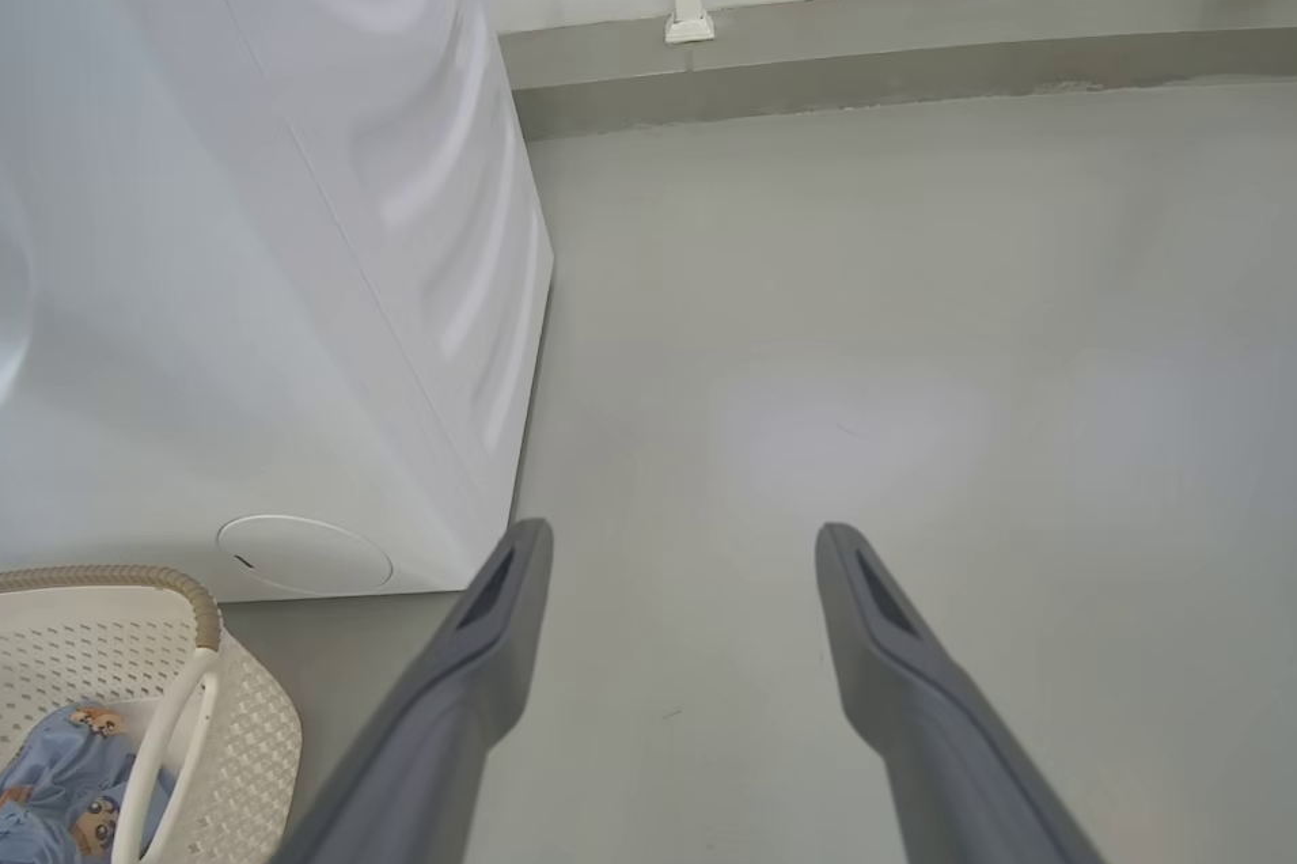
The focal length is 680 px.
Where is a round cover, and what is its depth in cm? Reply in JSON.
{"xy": [303, 553], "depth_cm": 42.8}
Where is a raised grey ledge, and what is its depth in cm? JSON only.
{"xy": [1015, 25], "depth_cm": 88.7}
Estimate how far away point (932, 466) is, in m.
0.514
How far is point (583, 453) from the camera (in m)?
0.569
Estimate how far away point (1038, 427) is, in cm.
52.6
